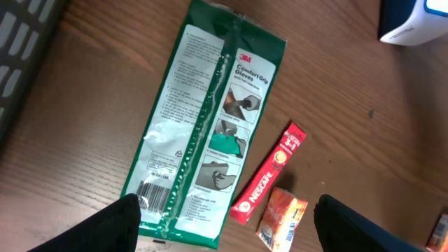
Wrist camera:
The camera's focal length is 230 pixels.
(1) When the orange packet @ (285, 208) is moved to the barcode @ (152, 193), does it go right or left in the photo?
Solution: Left
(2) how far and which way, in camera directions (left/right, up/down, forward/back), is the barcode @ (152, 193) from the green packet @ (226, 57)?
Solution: Left 8.7 cm; down 16.6 cm; back 1.6 cm
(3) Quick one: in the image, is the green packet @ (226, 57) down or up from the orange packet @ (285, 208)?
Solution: Up
